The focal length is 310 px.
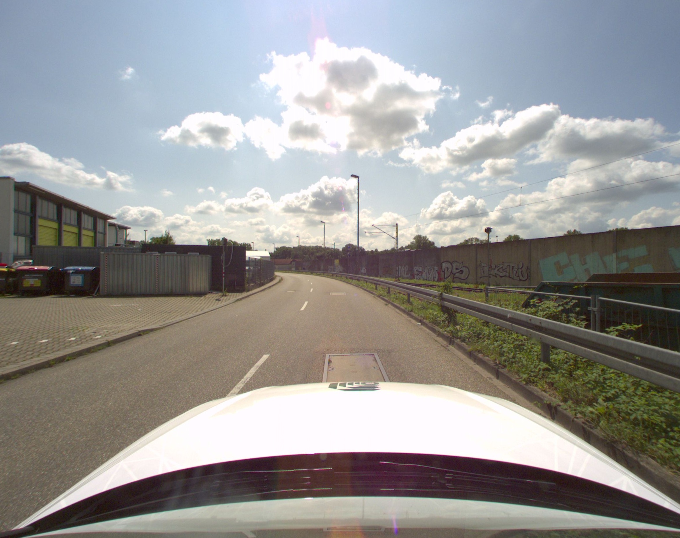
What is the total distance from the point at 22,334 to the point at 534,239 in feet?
93.7

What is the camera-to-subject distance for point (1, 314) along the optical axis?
10.1m

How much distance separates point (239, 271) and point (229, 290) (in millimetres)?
1616

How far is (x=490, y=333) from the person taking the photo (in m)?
5.70

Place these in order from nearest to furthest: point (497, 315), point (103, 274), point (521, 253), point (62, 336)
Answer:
point (497, 315)
point (62, 336)
point (103, 274)
point (521, 253)

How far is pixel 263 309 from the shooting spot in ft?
39.5

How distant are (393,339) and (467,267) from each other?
27.7 meters

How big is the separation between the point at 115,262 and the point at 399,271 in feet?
117

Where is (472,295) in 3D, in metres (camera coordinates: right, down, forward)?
(7.99, 1.54, 18.28)

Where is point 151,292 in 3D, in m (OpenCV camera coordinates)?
(-10.05, 1.24, 16.88)

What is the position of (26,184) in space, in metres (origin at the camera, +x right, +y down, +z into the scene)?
(-18.99, -5.04, 19.31)

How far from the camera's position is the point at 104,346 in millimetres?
6551

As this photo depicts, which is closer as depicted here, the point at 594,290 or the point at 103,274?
the point at 594,290

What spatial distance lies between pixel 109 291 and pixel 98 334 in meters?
10.9

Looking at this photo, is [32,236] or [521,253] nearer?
[32,236]

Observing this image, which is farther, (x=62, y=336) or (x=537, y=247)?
(x=537, y=247)

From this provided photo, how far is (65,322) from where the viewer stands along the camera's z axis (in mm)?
8745

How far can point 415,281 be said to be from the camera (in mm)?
35566

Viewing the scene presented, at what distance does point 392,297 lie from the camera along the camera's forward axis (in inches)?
530

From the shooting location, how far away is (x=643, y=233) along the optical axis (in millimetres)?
17458

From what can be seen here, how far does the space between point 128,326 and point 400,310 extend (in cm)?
807

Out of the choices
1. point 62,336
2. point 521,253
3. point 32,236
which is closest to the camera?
point 62,336

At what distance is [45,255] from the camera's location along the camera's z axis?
17.6m
